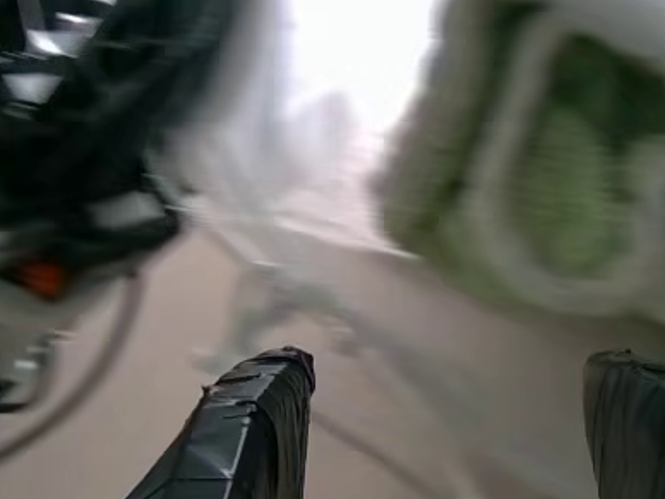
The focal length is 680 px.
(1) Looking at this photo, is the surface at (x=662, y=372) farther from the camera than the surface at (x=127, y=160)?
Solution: No
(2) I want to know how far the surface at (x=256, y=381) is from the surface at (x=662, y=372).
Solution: 4.9 cm
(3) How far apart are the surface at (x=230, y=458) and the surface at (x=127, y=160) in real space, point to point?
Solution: 11.3 cm
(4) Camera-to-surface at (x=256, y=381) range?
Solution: 8.2 cm
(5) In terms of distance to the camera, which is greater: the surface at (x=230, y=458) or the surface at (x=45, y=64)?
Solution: The surface at (x=45, y=64)
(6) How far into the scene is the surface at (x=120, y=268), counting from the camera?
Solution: 19.5 cm
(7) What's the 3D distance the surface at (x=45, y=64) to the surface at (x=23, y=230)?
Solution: 4.0 cm
